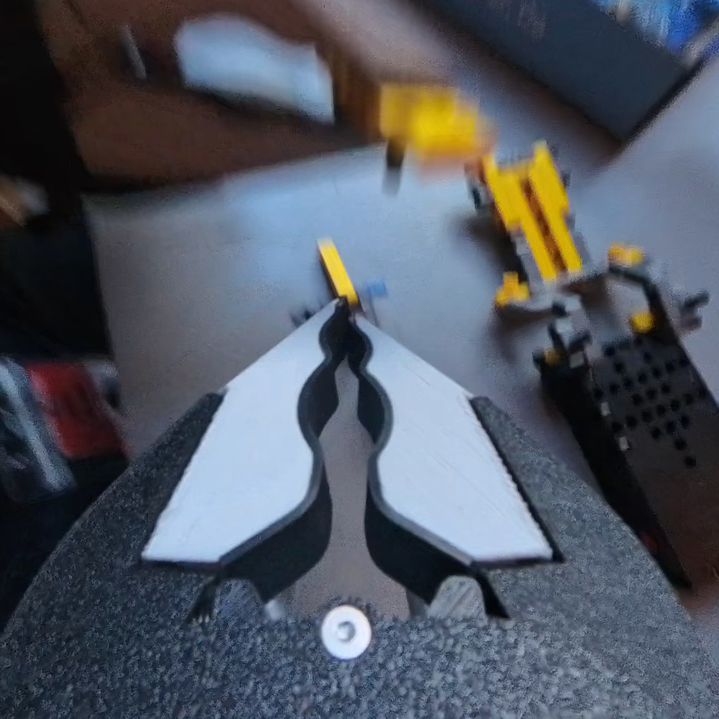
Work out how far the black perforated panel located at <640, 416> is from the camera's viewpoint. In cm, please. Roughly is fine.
about 19 centimetres

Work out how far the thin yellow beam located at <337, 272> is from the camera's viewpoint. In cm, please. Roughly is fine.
about 21 centimetres

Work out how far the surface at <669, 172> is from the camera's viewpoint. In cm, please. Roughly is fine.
about 28 centimetres

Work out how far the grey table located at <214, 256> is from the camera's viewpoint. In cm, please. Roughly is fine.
about 22 centimetres

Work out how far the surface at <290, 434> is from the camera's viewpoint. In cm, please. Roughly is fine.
about 9 centimetres

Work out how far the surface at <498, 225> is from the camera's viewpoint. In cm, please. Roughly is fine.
about 24 centimetres

